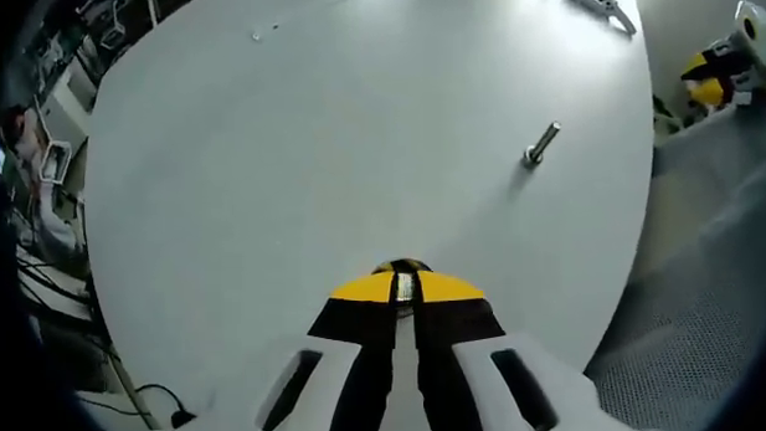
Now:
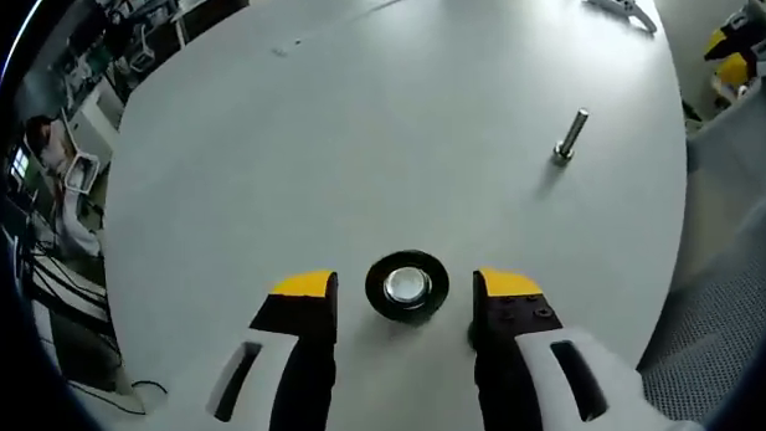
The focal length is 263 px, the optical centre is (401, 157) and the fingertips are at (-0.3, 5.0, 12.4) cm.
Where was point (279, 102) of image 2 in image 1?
[258, 92]
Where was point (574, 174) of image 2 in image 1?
[542, 177]
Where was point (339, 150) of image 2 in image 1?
[317, 145]
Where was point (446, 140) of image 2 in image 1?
[421, 138]
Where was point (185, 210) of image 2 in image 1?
[164, 205]
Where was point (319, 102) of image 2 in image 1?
[298, 93]
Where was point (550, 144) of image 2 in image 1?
[521, 147]
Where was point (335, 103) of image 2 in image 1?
[314, 95]
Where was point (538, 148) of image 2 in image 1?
[508, 149]
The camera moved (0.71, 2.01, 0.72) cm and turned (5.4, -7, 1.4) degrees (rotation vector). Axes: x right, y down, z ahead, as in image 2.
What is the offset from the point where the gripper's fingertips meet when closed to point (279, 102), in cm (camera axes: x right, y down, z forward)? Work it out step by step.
In image 1: (258, 92)
Lens distortion: too large to triangulate
Depth ≈ 30.3 cm
Right of the camera ≈ -15.4 cm
Down from the camera ≈ -6.9 cm
From the fingertips = (right, down, depth) - fingertips = (-15.4, -6.9, 30.3) - (-0.3, 5.0, 12.4) = (-15.1, -11.9, 17.9) cm
Is that point where the fingertips would close? no
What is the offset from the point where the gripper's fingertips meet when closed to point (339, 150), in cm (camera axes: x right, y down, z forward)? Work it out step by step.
In image 1: (317, 145)
Lens distortion: small
Corrected for the turn = (317, 145) rotated by (-5.4, 7, -1.4) degrees = (351, 171)
Parallax in y = 171 - 150 = 21 px
Pixels from centre = 171 - 157 = 14 px
Depth = (focal length · move down - pixels from centre · move ahead) / parallax = (263 · 2.01 - 14 · 0.72) / 21 = (528.63 - 10.08) / 21 = 518.55 / 21 = 24.7 cm
Right of the camera = (x - centre x) · depth / focal length = (339 - 401) · 24.7 / 263 = -5.8 cm
Down from the camera = (y - centre y) · depth / focal length = (150 - 157) · 24.7 / 263 = -0.7 cm
From the fingertips = (right, down, depth) - fingertips = (-5.8, -0.7, 24.7) - (-0.3, 5.0, 12.4) = (-5.5, -5.7, 12.3) cm
Is that point where the fingertips would close? no
